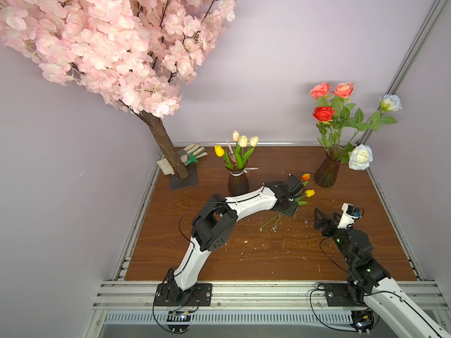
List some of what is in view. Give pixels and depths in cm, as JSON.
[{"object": "white rose large", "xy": [360, 158], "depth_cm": 70.5}, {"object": "right purple glass vase", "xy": [326, 174], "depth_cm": 97.8}]
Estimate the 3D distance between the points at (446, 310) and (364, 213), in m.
0.458
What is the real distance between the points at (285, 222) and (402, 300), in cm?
46.5
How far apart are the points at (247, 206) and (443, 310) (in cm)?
78.6
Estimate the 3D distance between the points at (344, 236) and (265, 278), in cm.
32.9
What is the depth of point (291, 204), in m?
0.836
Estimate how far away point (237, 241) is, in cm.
87.4
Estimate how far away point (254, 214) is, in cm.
62.8
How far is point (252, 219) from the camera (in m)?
0.937
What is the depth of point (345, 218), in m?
0.720
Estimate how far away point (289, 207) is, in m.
0.821
